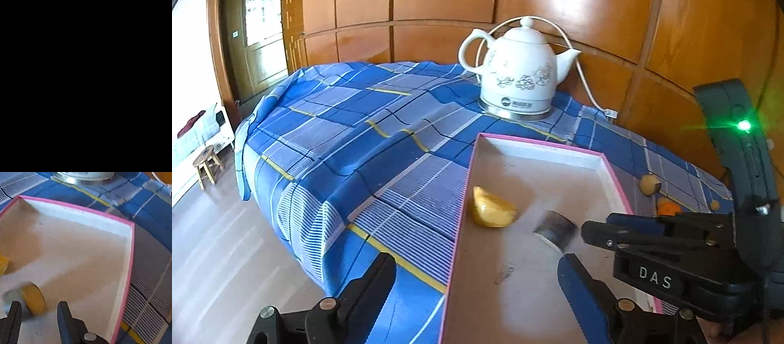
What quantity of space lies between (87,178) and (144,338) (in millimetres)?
309

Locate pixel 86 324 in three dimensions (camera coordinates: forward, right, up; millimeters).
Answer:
(162, 3, -69)

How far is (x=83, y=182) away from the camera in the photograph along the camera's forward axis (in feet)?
1.078

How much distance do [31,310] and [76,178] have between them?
0.287 m

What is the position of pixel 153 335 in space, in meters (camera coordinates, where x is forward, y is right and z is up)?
(0.170, 0.089, -0.089)

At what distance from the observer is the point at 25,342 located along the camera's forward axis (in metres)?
0.140

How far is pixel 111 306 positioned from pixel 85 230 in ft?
0.388

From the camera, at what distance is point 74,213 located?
238 millimetres

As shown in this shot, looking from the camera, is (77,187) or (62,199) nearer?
(62,199)

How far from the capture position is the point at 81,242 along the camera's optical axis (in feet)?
0.742

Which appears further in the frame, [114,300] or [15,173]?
[15,173]

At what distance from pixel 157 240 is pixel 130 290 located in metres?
0.114

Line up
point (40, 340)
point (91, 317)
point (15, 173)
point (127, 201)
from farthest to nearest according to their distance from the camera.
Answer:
point (15, 173)
point (127, 201)
point (91, 317)
point (40, 340)

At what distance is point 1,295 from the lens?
0.539 ft

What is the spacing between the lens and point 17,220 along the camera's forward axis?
9.35 inches

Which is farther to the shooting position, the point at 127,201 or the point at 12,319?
the point at 127,201

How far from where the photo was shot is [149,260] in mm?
232

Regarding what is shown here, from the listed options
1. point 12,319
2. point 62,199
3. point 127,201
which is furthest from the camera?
point 127,201

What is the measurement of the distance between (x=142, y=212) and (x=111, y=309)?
0.203m

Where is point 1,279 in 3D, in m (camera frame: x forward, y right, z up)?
(0.176, -0.102, -0.026)

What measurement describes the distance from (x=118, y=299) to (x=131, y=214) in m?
0.173

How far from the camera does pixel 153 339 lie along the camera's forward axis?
0.167 metres

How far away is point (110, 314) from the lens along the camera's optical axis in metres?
0.170
